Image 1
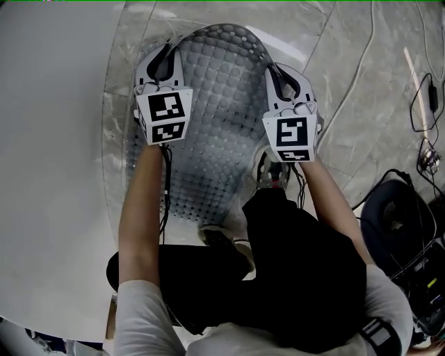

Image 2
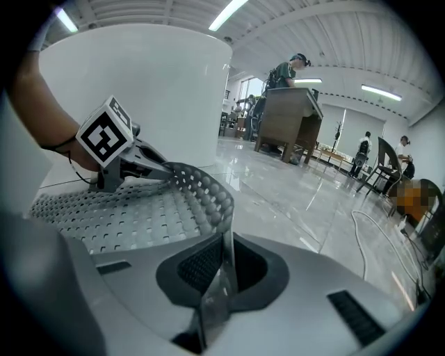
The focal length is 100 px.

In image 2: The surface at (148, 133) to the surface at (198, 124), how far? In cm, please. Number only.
18.8

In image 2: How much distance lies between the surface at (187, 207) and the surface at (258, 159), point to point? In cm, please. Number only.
76.7

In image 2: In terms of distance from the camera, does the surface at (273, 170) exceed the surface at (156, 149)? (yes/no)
Yes.

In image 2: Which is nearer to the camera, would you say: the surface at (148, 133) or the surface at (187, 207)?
surface at (187, 207)

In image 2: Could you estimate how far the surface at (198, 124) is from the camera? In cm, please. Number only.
37.9

